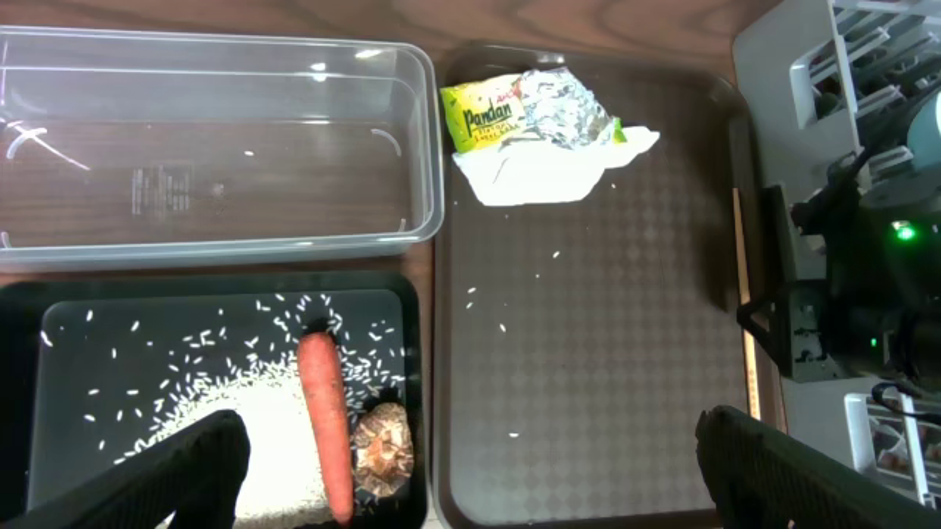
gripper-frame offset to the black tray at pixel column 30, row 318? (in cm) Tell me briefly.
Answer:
Go 30 cm left, 10 cm down and 20 cm forward.
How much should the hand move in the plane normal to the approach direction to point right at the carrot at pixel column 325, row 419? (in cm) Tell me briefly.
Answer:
Move the gripper 10 cm left and 17 cm down.
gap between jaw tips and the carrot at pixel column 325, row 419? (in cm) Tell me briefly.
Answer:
26 cm.
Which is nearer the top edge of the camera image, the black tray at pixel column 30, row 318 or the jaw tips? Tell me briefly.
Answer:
The black tray at pixel column 30, row 318 is closer to the top edge than the jaw tips.
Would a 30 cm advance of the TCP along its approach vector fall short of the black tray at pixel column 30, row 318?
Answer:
Nope.
